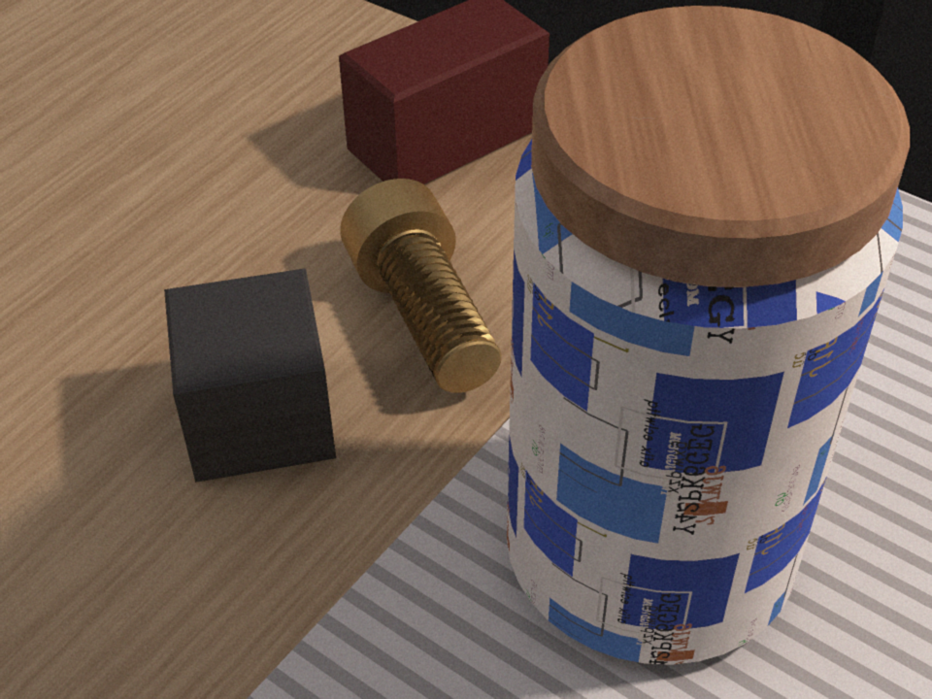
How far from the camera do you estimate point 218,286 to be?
35.4 cm

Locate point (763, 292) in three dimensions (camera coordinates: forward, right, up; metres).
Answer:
(0.228, 0.051, 0.010)

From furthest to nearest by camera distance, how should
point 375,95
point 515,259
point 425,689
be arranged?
1. point 375,95
2. point 425,689
3. point 515,259

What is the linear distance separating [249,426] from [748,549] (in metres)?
0.133

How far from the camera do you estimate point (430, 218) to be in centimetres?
38.8

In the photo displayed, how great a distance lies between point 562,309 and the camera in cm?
24.3

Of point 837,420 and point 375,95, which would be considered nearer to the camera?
point 837,420

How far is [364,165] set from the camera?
44.7 centimetres

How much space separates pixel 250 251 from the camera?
0.418m

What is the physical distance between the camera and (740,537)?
0.276 meters

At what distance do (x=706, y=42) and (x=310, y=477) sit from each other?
16.5 cm

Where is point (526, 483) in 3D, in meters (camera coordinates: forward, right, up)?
(0.294, 0.013, -0.029)

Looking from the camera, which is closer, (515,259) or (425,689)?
(515,259)

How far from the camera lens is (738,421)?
0.809 ft

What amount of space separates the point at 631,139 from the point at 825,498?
0.154 m

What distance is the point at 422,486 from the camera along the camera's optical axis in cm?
35.5

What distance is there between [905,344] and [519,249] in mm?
178
